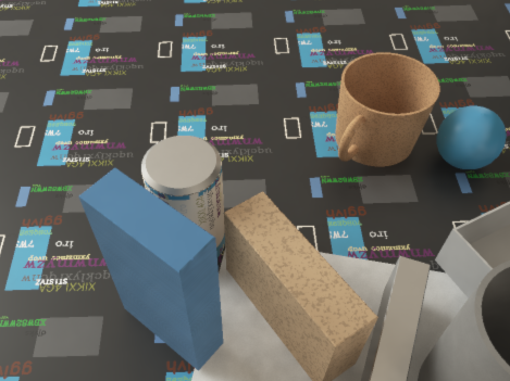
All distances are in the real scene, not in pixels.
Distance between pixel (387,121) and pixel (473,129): 8.8 cm
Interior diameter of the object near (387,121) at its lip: 9.4 cm
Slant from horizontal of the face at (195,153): 0 deg
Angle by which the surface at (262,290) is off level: 90 deg
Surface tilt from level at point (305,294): 0 deg
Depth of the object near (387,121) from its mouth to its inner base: 7.7 cm
